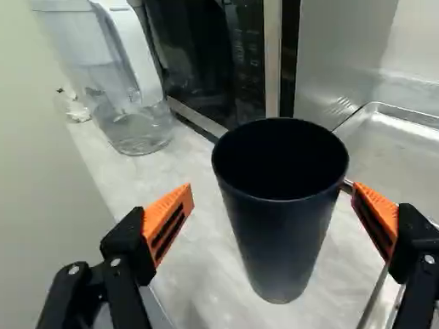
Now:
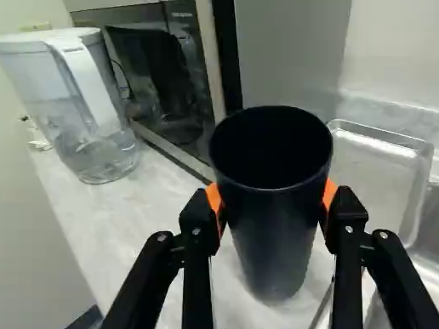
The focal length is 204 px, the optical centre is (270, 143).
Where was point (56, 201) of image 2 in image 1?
[95, 170]
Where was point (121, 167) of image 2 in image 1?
[157, 141]
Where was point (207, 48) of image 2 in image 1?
[267, 5]
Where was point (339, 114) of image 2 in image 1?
[378, 96]
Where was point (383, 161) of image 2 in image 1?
[427, 147]
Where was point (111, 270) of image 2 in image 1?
hidden
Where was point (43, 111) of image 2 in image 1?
[83, 78]
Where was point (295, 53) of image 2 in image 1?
[349, 21]
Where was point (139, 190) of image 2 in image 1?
[175, 164]
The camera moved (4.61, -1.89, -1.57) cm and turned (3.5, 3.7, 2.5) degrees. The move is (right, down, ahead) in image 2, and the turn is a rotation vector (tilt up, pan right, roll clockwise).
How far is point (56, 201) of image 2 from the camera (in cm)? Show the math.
Same point in image 1: (95, 170)
Lens distortion: too large to triangulate
Estimated depth ~ 35.9 cm
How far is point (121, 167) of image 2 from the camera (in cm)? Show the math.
Same point in image 1: (157, 141)
Lens distortion: small
Corrected for the turn = (157, 141) rotated by (-3.5, -3.7, -2.5) degrees = (139, 159)
Disparity in x = 139 - 121 = 18 px
Pixels from centre = 139 - 270 = -131 px
Depth = (focal length * move right - pixels from centre * move ahead) / disparity = (204 * 4.61 - (-131) * (-1.57)) / 18 = (940.44 - 205.67) / 18 = 734.77 / 18 = 40.8 cm
